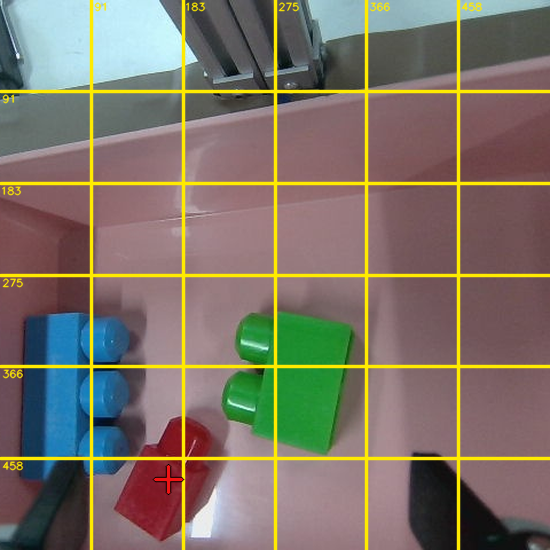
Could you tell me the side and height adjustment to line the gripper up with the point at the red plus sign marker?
left: 1.2in and down: 2.5in
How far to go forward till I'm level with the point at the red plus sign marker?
4.5in
